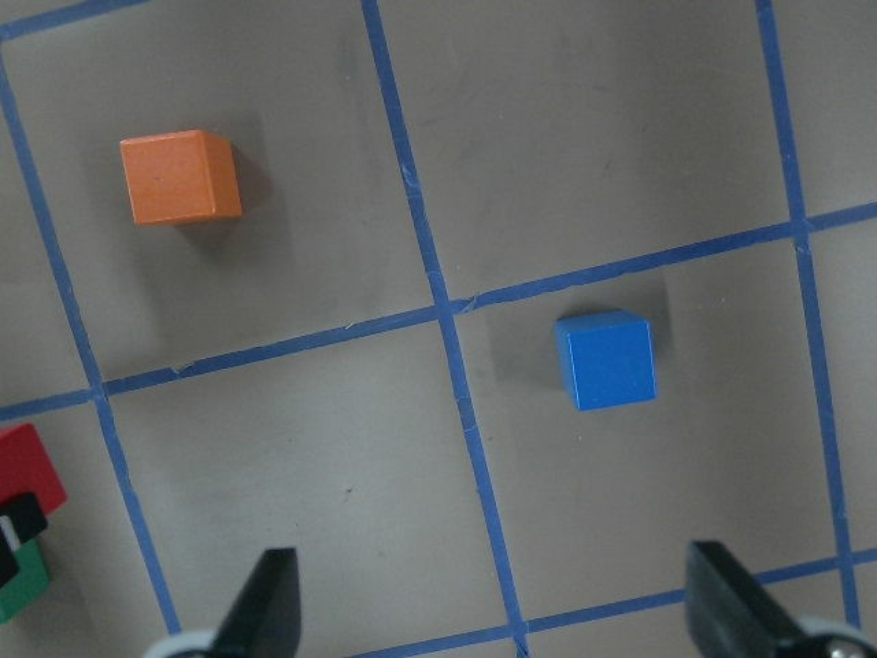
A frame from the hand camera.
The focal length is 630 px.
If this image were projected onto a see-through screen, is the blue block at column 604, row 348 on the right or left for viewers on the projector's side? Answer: right
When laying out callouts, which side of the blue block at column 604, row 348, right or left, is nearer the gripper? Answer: left
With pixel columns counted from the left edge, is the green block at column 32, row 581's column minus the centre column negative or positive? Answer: negative
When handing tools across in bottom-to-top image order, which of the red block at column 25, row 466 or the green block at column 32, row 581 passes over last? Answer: the red block
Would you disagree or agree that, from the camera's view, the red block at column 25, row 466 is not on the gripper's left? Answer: disagree
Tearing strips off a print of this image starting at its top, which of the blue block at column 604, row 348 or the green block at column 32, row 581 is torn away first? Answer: the blue block
